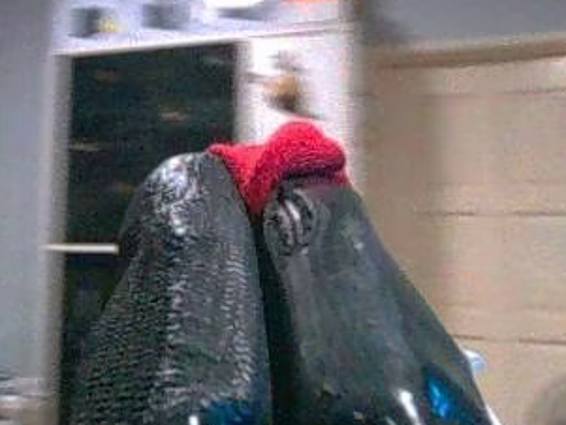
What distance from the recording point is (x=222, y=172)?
86 mm

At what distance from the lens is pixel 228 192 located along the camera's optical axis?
83 mm

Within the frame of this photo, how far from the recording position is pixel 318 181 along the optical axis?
8.6cm

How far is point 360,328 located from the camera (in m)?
0.068

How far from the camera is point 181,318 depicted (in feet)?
0.214

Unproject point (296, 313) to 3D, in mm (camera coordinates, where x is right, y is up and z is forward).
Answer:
(1, -9, 71)

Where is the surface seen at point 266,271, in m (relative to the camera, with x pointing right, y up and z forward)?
(-0.002, -0.006, 0.077)

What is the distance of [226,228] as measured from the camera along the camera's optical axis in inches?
2.99

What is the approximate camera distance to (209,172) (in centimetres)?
8.4

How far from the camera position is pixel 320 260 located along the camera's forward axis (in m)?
0.074

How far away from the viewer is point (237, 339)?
2.58 inches
